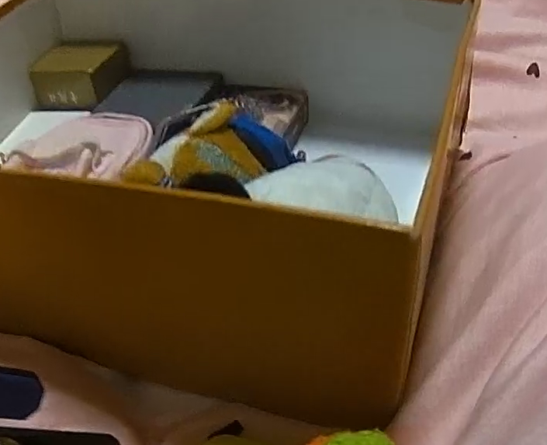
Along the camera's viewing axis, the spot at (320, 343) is 19.3 cm out.
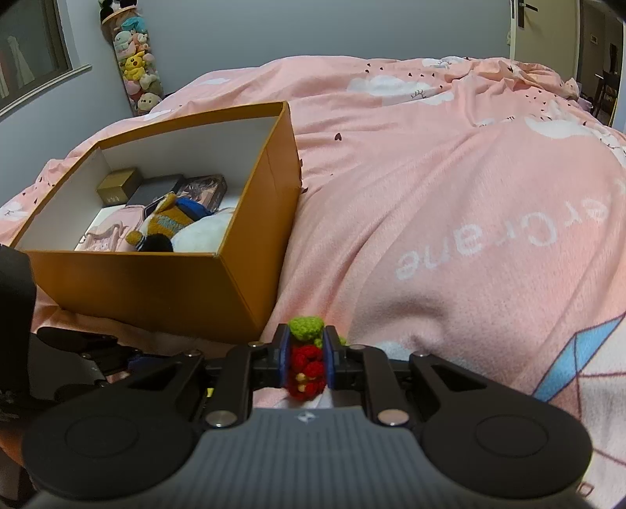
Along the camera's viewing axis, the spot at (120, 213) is 29.1 cm out.
